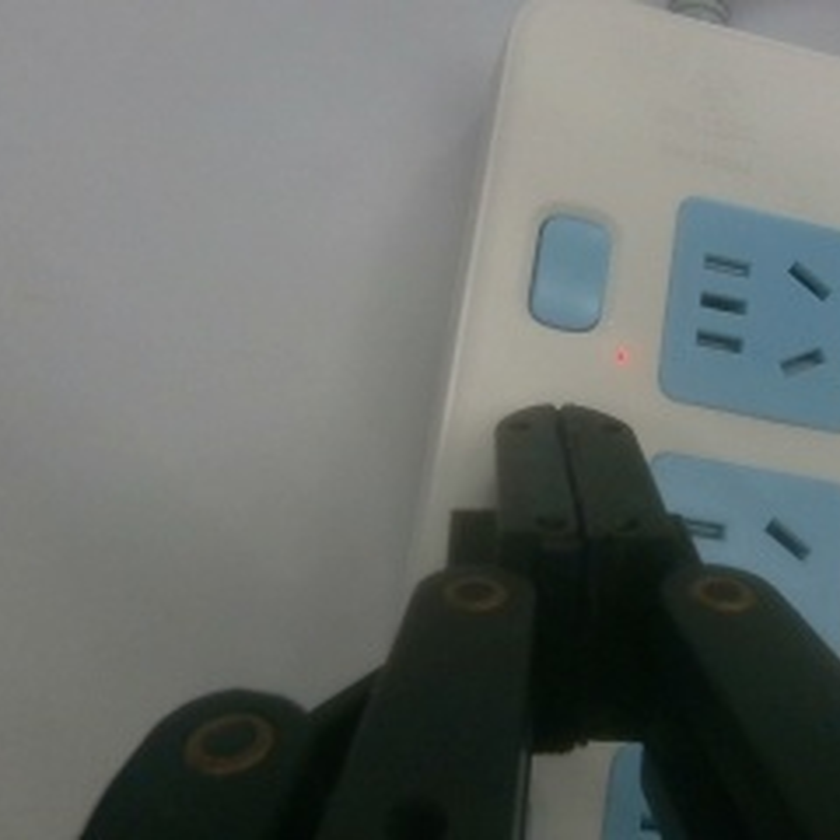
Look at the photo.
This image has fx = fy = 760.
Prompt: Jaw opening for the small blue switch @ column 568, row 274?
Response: 11 mm

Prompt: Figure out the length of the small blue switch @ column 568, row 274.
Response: 18 mm

